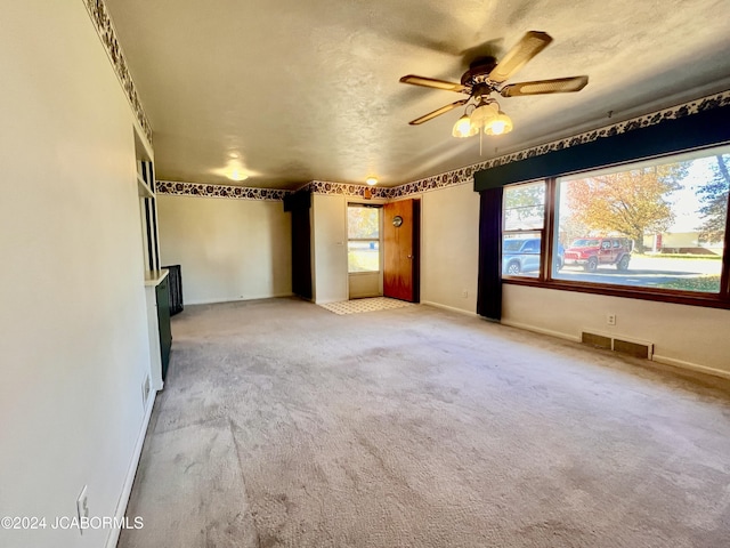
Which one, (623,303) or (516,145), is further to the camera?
(516,145)

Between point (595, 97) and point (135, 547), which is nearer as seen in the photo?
point (135, 547)

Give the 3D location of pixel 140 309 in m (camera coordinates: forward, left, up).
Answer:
(2.18, 1.55, -0.25)

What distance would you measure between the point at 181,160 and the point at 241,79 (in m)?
2.64

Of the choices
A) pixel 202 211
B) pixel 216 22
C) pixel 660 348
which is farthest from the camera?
pixel 202 211

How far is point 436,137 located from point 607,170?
1.87 metres

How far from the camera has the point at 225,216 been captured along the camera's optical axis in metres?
6.33

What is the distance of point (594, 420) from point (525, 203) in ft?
9.71

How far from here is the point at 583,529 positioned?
1297mm

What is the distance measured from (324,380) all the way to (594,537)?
6.31 feet

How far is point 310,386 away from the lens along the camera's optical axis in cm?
260

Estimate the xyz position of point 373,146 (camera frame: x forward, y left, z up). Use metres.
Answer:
(3.95, -0.11, 1.59)

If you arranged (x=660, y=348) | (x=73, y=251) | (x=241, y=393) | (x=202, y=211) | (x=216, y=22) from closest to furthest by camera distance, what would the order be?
(x=73, y=251)
(x=216, y=22)
(x=241, y=393)
(x=660, y=348)
(x=202, y=211)

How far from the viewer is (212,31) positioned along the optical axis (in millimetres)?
1833

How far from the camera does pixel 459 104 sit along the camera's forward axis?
91.3 inches

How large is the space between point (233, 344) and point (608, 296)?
13.9 ft

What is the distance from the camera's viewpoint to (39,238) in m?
0.84

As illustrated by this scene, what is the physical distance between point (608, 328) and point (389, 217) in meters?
4.23

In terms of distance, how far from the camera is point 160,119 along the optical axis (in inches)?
119

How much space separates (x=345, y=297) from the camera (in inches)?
254

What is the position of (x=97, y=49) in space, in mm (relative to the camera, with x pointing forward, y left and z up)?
(1495, 1268, 1062)

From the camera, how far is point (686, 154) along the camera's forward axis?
9.43 ft

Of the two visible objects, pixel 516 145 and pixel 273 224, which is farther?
pixel 273 224
